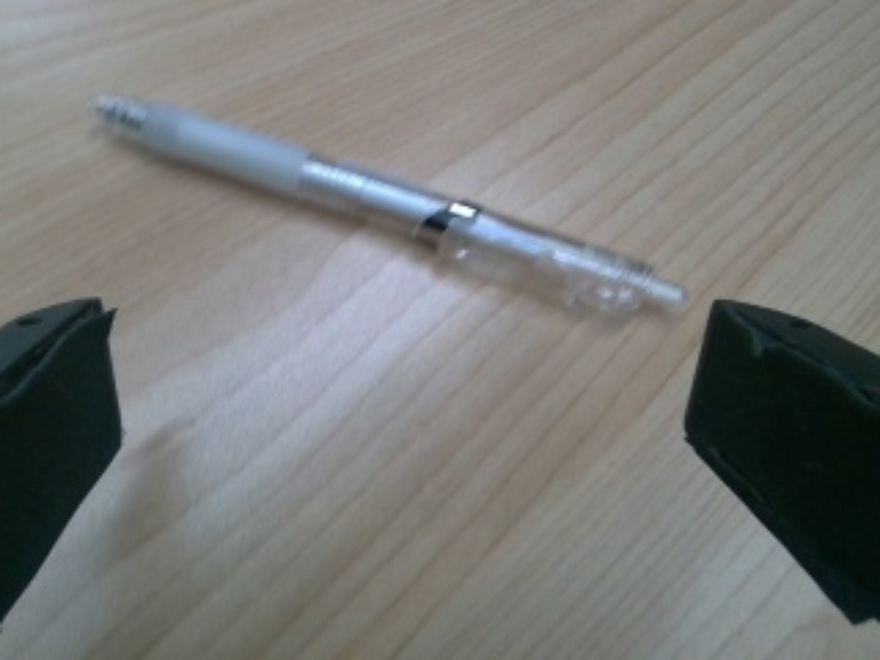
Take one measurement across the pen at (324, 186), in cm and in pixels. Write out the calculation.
Actual size ≈ 14.8 cm
Opposite edges: (97, 108), (677, 309)
Size in pixels = √((677 - 97)² + (309 - 108)²) = 614 px
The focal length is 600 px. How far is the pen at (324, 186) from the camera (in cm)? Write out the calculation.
Depth = focal length · actual size / size in pixels = 600 · 14.8 / 614 = 14.5 cm
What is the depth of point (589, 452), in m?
0.131
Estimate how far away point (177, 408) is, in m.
0.121
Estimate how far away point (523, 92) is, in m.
0.173
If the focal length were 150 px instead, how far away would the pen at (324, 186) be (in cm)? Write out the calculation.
Depth = focal length · actual size / size in pixels = 150 · 14.8 / 614 = 3.6 cm
